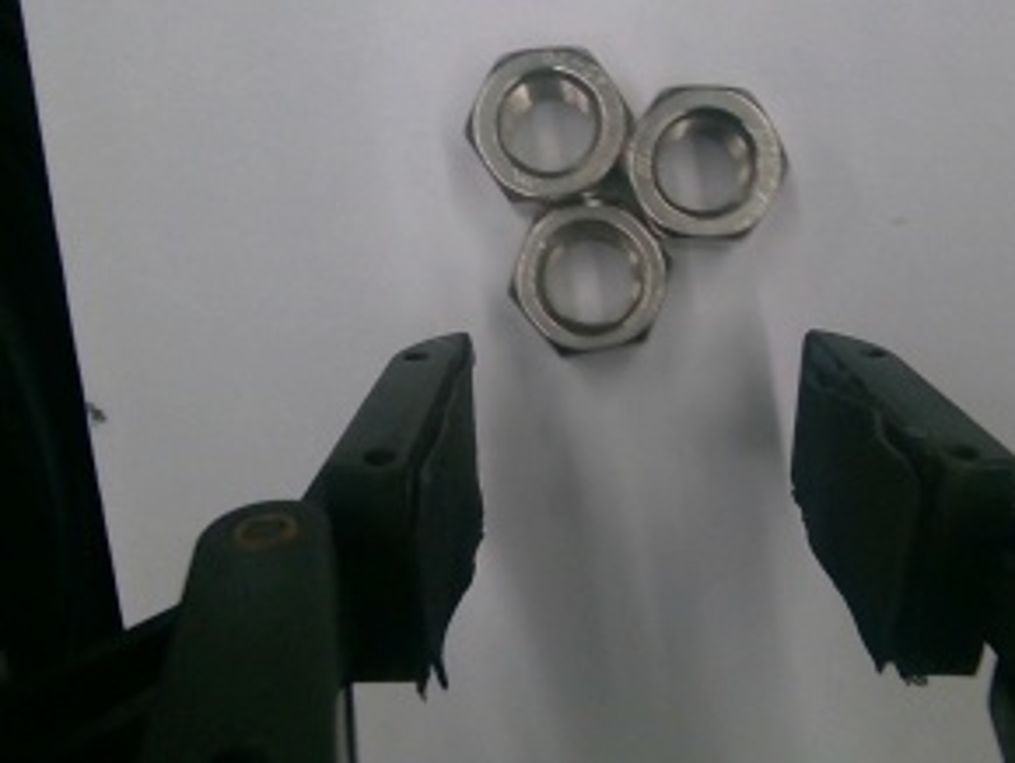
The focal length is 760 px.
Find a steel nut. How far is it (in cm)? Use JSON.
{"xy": [533, 75], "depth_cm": 10.8}
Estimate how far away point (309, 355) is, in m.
0.119
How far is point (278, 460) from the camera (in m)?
0.120
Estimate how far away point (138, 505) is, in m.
0.121
